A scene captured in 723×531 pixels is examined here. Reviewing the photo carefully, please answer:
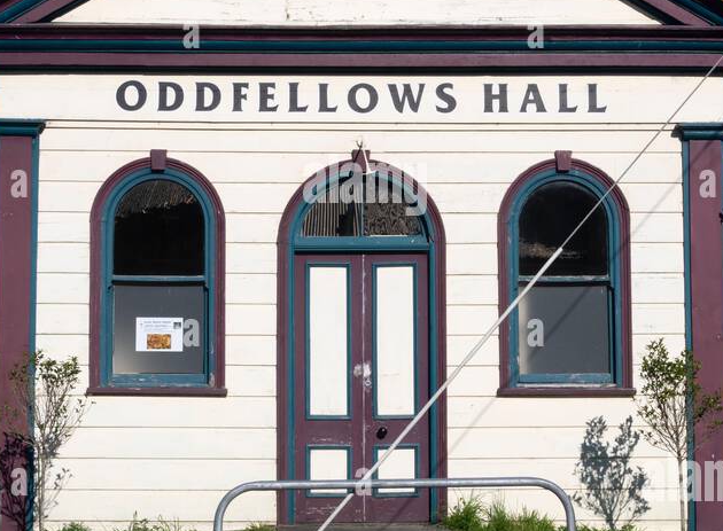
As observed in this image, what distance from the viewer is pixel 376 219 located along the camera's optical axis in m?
12.9

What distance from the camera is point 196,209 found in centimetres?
1292

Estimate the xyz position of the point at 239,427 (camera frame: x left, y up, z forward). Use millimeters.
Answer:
(1146, -1516, 12607)

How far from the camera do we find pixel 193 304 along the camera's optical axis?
42.2ft

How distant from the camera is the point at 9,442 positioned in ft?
40.8

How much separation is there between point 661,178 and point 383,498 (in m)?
4.08

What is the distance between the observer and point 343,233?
12919 millimetres

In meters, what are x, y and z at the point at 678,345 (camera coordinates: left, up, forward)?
(-3.02, -0.76, 12.76)

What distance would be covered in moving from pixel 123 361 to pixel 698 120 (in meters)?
5.99

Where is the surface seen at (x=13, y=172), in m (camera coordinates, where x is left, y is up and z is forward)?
(3.30, 0.88, 12.69)

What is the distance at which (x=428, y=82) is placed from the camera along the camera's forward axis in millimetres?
13004

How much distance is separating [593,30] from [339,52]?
97.2 inches

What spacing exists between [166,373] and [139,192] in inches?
69.3

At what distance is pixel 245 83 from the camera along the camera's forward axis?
509 inches

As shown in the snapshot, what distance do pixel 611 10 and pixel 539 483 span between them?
6.13 meters

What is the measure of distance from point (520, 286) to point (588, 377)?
3.56 ft

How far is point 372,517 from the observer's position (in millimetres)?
12817

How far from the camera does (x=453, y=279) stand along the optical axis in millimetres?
12769
